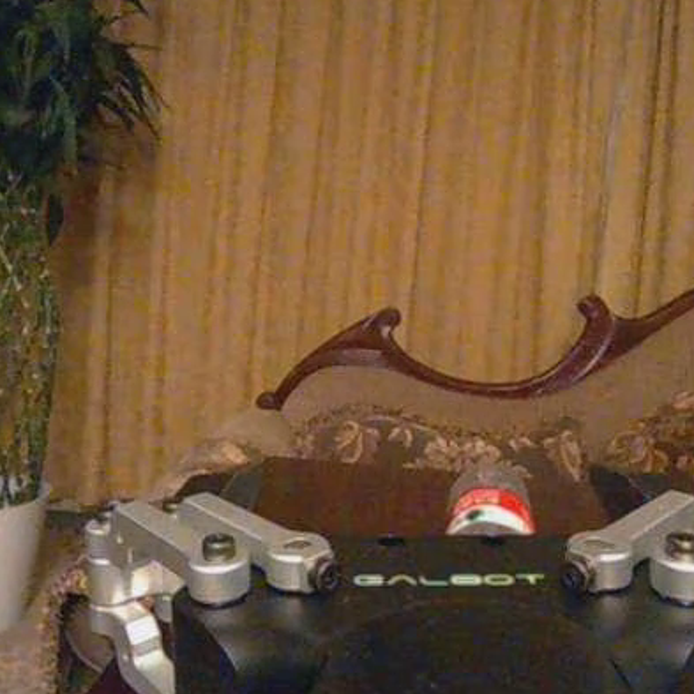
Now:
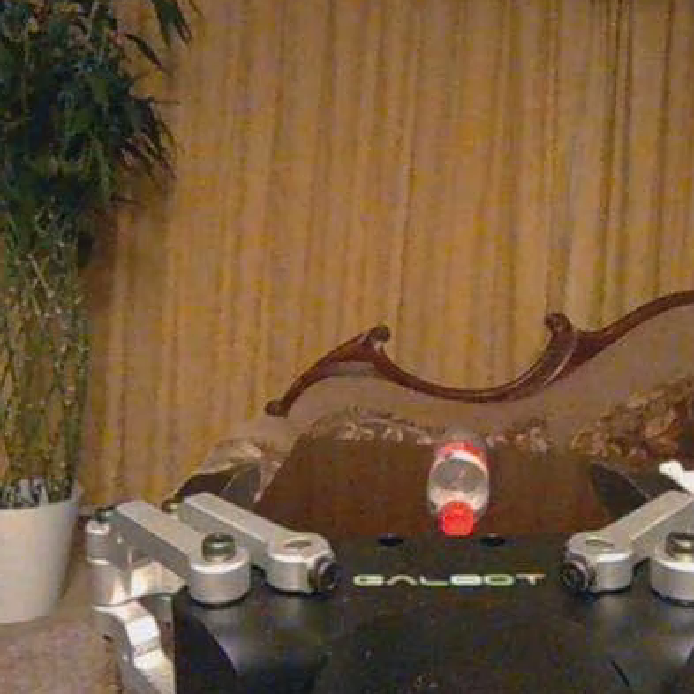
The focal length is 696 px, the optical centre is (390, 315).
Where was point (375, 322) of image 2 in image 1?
[384, 304]
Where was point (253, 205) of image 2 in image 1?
[250, 172]
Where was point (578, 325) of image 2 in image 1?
[616, 312]
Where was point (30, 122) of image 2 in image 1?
out of view
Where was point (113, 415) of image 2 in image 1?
[95, 403]
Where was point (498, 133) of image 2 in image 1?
[526, 93]
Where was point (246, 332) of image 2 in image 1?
[241, 314]
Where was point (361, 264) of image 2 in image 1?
[369, 239]
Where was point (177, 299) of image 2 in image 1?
[165, 276]
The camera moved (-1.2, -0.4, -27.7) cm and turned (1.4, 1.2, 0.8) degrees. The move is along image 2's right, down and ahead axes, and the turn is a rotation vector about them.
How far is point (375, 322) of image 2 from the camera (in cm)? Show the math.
In image 1: (384, 304)
Lens distortion: small
Without the rotation = (384, 304) rotated by (-1.4, -1.2, -0.8) degrees = (369, 321)
Parallax in x = 369 - 375 = -6 px, too small to triangulate
Depth by eye ~ 267.6 cm
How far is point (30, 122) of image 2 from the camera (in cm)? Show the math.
In image 1: out of view, so can't triangulate
Depth by eye ~ 188.0 cm
